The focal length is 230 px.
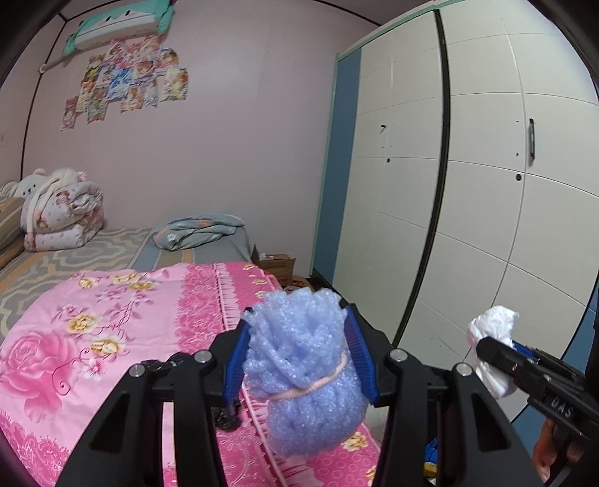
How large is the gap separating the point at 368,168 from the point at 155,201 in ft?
5.013

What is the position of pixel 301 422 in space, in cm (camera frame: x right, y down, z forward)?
(0.1, 5.4, 6.0)

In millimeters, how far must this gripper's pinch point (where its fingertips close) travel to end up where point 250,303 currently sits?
565

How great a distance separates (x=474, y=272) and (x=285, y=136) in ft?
5.147

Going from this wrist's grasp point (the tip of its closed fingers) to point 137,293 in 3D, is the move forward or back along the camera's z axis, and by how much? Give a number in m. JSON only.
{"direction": "forward", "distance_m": 0.459}

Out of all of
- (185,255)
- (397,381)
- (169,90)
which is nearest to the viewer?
(397,381)

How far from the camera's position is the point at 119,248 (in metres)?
1.045

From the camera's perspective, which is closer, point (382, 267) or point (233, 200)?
point (382, 267)

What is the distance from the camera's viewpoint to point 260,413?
0.321 metres

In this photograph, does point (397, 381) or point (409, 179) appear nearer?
point (397, 381)

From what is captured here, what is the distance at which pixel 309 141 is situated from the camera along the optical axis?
169.7 cm

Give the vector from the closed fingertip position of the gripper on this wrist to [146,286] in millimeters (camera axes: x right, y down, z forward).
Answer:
(-517, 69, 523)

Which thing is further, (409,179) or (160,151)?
(160,151)

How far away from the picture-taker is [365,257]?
1.358 metres

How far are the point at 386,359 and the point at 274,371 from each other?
40 mm

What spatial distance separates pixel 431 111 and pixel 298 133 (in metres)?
1.107

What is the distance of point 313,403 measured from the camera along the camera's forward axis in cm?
6.4

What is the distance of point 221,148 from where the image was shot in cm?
150.8

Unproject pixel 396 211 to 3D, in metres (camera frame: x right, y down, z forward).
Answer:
(0.495, -0.221, 1.086)

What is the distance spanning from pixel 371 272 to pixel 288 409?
1.304 metres

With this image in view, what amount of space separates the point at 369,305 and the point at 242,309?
0.914 metres

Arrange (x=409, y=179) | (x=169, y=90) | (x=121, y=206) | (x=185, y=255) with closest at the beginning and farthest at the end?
(x=409, y=179) → (x=185, y=255) → (x=169, y=90) → (x=121, y=206)

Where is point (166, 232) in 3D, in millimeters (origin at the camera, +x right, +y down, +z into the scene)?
(-716, -121, 1093)

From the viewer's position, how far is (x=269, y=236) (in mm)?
1868

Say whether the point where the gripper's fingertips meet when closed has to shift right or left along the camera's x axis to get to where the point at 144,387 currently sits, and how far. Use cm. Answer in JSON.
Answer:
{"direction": "left", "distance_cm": 4.9}

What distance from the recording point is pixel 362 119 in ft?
4.189

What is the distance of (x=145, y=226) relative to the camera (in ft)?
4.917
